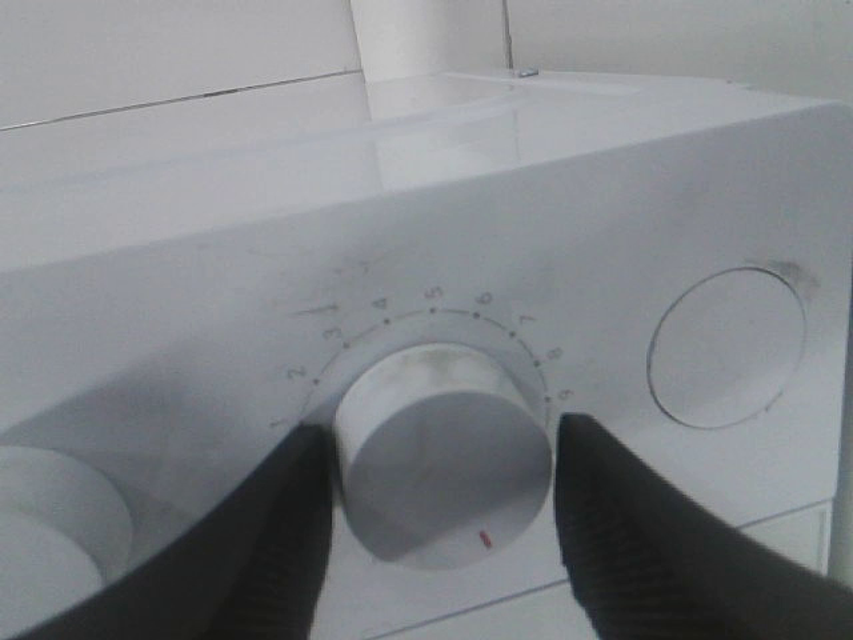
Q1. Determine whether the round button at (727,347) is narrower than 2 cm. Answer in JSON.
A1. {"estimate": false}

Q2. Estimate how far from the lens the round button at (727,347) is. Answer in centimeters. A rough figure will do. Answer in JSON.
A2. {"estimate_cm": 13}

